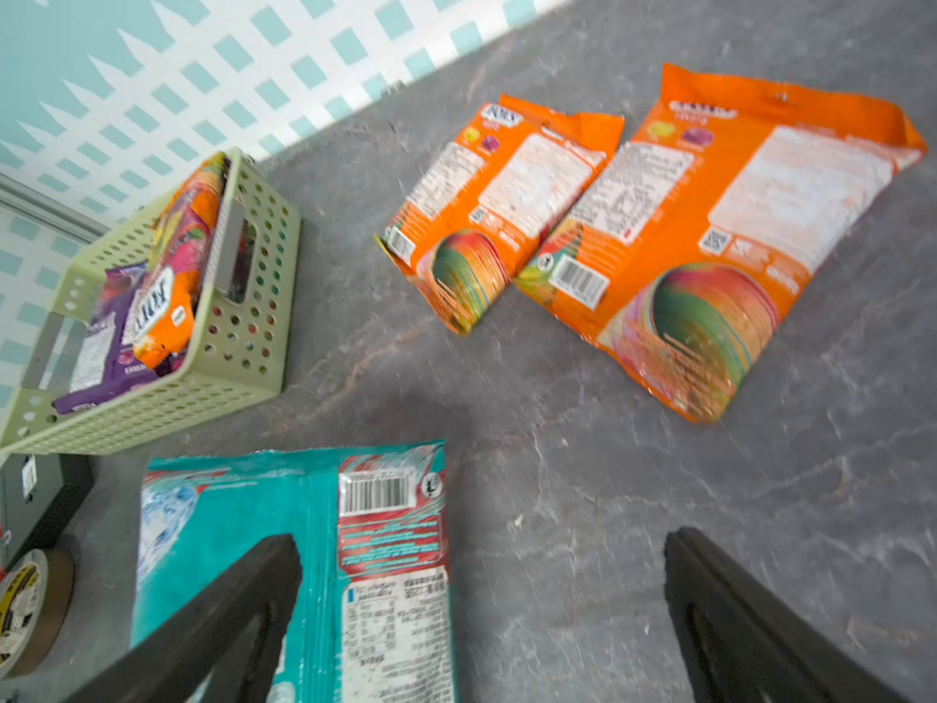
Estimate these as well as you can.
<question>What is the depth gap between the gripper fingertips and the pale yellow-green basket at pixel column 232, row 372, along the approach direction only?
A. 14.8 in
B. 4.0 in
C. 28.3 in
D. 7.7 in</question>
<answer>D. 7.7 in</answer>
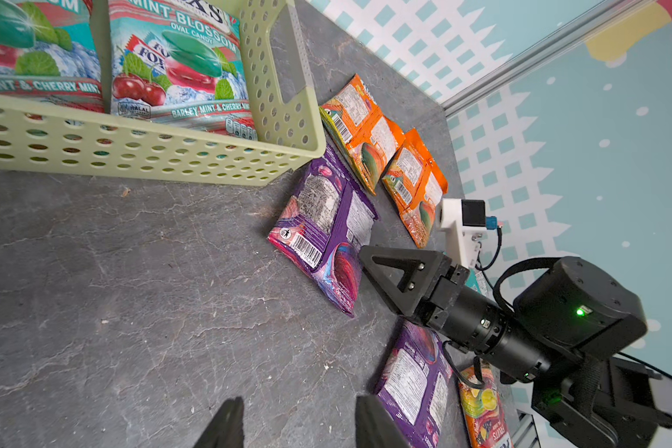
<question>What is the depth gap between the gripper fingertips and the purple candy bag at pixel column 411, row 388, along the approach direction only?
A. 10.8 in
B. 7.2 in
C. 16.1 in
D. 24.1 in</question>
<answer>B. 7.2 in</answer>
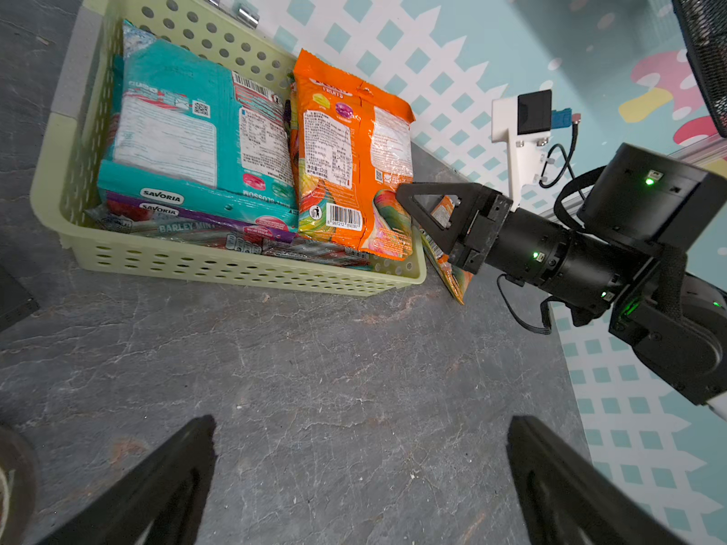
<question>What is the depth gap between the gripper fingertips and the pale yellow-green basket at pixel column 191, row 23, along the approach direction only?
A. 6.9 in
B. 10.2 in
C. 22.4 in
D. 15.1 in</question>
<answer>B. 10.2 in</answer>
